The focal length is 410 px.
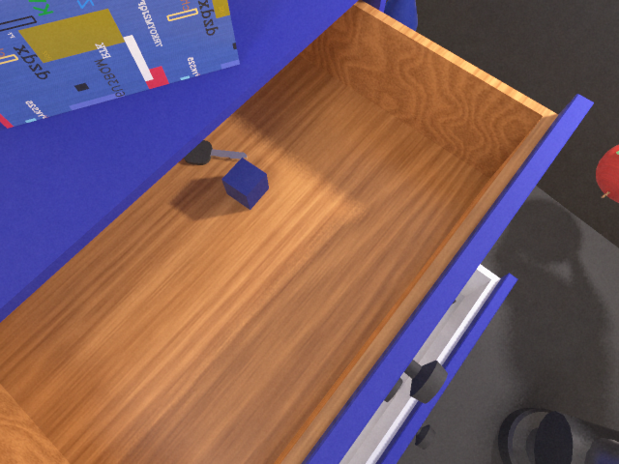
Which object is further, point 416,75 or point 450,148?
point 450,148

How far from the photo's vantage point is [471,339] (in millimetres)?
456

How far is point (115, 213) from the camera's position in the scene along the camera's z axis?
23.0 centimetres

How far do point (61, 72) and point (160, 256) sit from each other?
16.1cm

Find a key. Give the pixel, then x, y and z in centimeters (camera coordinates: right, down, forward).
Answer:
(208, 153), at (-9.2, -7.2, 37.7)

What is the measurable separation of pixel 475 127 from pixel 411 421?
29.6 cm

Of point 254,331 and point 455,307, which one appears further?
point 455,307

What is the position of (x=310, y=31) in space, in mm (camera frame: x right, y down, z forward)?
(1, -134, 276)

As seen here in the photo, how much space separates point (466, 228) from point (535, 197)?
1.587ft

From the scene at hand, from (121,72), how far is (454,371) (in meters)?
0.412

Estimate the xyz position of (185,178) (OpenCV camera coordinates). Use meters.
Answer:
(-0.112, -0.048, 0.371)

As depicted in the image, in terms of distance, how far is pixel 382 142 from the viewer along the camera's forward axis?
388mm

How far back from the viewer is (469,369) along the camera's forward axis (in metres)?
0.561

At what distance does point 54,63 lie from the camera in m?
0.218

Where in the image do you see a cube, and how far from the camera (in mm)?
(246, 183), 340 mm

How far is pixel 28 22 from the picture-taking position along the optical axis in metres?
0.195

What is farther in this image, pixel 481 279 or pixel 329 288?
pixel 481 279

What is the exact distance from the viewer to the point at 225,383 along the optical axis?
30.7 cm

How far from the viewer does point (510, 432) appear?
0.503 metres
